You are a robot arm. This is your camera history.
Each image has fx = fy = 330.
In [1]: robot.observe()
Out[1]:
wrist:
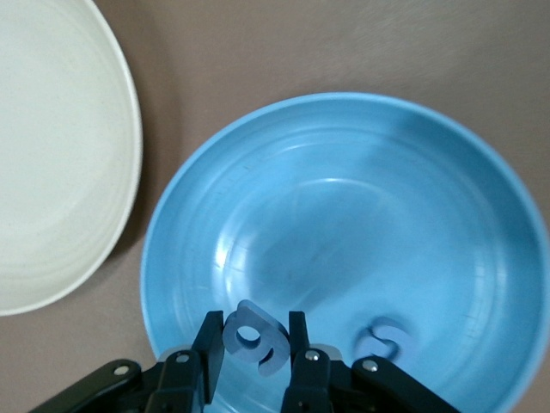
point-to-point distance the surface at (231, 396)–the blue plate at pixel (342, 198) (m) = 0.13
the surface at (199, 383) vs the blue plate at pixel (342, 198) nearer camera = surface at (199, 383)
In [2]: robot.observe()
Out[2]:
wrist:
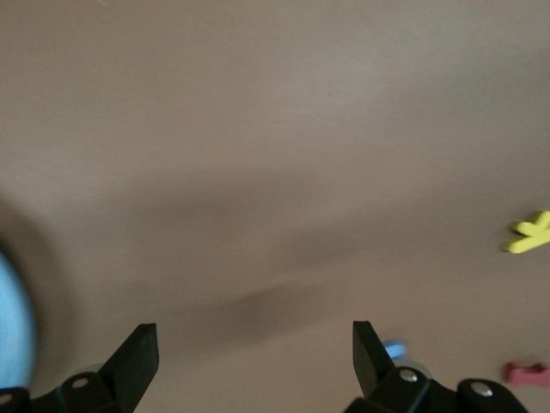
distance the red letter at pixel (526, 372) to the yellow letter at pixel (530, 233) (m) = 0.11
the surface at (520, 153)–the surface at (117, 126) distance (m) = 0.28
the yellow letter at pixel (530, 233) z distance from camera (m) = 0.23
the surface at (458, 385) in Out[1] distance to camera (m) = 0.17
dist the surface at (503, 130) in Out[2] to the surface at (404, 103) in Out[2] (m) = 0.07
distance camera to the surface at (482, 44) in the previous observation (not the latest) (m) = 0.16
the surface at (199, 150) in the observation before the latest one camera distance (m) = 0.15
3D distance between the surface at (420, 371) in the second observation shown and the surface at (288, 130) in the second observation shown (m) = 0.16
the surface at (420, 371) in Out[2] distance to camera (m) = 0.11
